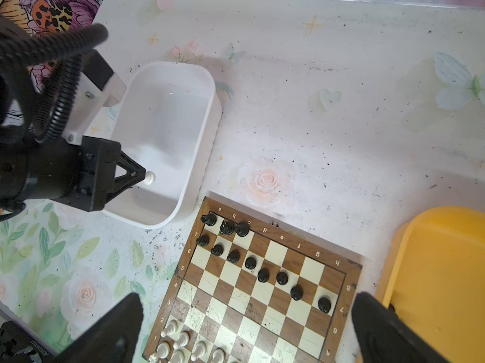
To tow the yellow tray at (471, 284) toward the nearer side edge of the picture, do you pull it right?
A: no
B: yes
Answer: B
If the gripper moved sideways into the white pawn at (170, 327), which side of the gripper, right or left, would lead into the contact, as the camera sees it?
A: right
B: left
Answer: B
